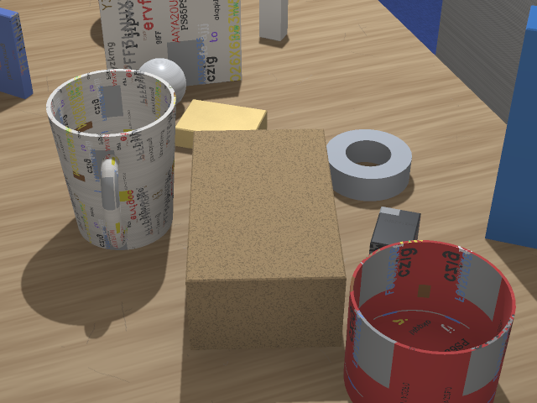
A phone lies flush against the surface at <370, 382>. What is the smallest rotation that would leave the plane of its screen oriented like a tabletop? 90°
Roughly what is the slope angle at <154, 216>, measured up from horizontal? 85°
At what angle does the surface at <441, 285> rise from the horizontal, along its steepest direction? 90°
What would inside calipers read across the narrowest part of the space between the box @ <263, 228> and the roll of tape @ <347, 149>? 10 mm
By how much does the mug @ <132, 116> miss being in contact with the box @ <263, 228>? 11 mm
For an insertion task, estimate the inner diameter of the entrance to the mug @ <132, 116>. 72 mm
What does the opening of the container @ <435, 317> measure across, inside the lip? 79 mm
